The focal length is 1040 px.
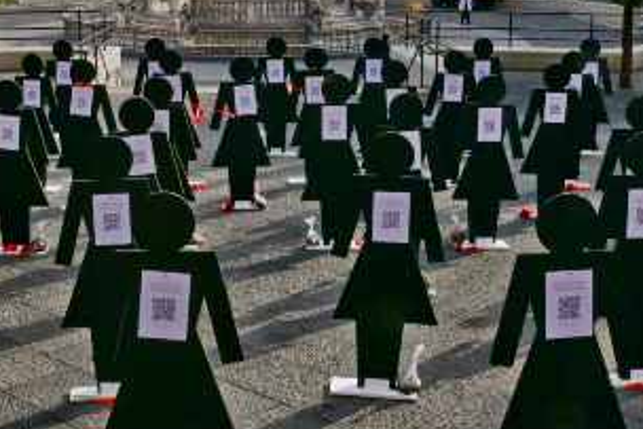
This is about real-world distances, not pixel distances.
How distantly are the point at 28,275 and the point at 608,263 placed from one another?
582 centimetres

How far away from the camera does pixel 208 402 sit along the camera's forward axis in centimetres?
512

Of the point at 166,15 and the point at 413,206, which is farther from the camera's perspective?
the point at 166,15

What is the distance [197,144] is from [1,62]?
13058 mm

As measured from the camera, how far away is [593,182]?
1345 centimetres

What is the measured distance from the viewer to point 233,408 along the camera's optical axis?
7.01 metres

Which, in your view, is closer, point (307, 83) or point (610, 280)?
point (610, 280)

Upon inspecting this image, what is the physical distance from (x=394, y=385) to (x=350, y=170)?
312 centimetres

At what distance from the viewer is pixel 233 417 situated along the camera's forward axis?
271 inches

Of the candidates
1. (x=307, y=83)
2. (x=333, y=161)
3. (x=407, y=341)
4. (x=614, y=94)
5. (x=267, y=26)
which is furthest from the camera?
(x=267, y=26)

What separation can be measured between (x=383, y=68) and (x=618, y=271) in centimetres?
614

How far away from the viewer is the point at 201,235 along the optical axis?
1081 cm

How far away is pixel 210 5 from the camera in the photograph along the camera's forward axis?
103 feet

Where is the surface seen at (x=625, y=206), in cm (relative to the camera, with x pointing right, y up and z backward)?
(196, 7, -693)

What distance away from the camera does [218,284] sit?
530 cm

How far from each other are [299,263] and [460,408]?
10.8 ft

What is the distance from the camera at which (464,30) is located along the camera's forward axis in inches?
1394

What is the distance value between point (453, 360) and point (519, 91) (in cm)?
1399

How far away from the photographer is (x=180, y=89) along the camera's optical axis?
14672 millimetres

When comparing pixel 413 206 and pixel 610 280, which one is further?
pixel 413 206

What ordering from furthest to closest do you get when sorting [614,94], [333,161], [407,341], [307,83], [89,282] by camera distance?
[614,94] → [307,83] → [333,161] → [407,341] → [89,282]

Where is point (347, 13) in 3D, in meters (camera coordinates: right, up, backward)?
(0.89, 6.78, -34.79)

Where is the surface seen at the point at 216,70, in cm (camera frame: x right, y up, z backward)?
(-244, 334, -2396)
